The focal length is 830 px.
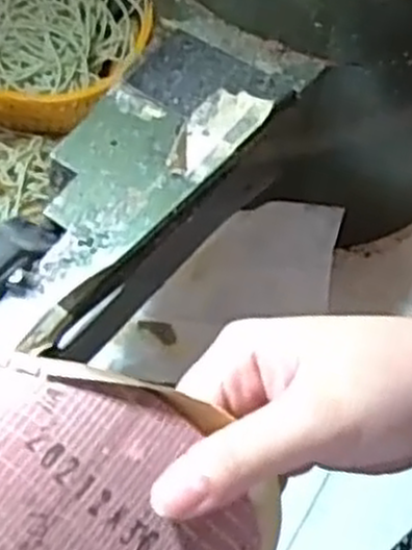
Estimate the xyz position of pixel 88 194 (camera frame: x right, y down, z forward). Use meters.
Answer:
(-0.052, -0.036, 0.369)

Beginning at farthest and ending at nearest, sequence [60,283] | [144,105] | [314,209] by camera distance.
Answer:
[314,209] → [144,105] → [60,283]

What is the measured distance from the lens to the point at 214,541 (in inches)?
11.86

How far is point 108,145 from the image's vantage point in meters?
0.38

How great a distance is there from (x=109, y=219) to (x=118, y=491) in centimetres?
12.3

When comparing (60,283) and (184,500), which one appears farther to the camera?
(60,283)

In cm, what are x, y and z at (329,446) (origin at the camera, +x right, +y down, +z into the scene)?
(4.2, 5.8, 29.1)

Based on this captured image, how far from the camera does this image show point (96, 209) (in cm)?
36.6

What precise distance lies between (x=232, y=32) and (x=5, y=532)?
10.09 inches

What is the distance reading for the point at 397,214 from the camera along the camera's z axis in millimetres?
571

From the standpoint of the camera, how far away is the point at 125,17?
59.3 centimetres

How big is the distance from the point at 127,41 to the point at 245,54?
20.9 cm

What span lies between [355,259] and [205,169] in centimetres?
21.3

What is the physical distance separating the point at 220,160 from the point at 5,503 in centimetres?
17.5

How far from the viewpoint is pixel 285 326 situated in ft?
1.04

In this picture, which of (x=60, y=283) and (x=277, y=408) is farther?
(x=60, y=283)

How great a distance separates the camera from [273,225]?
52.1 centimetres

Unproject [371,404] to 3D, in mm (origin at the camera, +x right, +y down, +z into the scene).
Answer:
(58, 44, 294)

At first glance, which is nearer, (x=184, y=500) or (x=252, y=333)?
(x=184, y=500)

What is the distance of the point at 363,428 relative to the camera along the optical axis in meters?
0.29

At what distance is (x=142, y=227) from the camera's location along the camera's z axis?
364 mm

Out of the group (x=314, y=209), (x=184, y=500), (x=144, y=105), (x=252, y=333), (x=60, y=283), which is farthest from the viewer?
(x=314, y=209)
